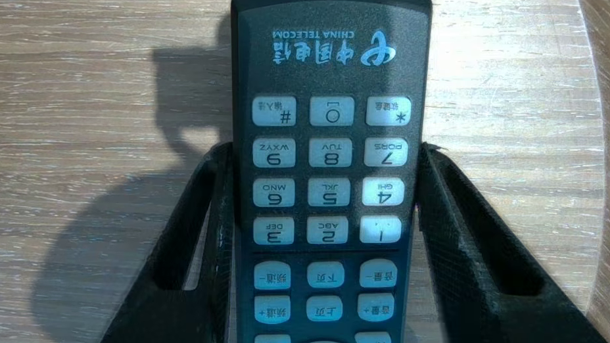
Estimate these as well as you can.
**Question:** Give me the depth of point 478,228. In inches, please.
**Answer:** 3.7 in

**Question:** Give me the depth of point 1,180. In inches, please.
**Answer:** 5.1 in

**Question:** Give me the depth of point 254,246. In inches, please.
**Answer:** 4.2 in

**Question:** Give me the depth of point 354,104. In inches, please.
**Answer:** 3.9 in

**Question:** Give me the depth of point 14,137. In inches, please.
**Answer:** 5.0 in

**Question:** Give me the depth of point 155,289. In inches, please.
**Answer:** 2.8 in

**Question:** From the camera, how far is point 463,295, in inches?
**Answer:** 3.3 in

